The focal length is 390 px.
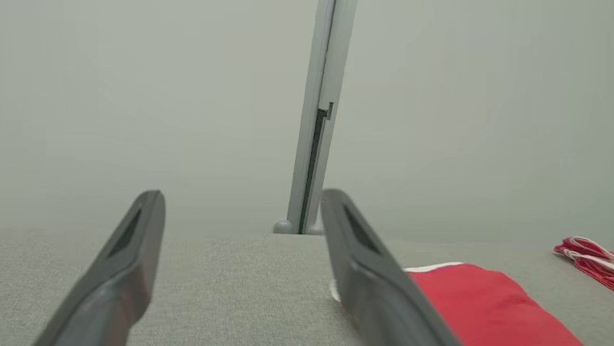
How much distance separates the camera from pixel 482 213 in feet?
3.037

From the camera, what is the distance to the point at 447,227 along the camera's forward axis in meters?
0.922

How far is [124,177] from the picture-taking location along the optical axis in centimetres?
73.5

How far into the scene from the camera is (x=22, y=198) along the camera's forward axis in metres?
0.700

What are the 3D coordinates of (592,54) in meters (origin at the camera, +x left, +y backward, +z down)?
(-0.560, -0.840, -0.234)

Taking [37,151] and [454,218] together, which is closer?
[37,151]

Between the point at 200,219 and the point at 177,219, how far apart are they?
4.8 cm

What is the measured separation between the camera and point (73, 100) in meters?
0.666

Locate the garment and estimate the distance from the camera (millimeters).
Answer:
(501, 333), 321 millimeters

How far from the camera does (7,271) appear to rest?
345 mm

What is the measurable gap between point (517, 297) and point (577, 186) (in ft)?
2.384

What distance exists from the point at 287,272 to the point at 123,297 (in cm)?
36.1

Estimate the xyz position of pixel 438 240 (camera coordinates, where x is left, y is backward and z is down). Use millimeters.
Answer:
(-291, -929, 151)

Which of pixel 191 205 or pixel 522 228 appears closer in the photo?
pixel 191 205

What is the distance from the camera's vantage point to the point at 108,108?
2.249 feet

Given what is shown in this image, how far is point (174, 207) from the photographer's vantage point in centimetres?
77.7

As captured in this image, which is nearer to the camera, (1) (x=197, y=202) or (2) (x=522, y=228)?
(1) (x=197, y=202)

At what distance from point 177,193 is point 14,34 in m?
0.405
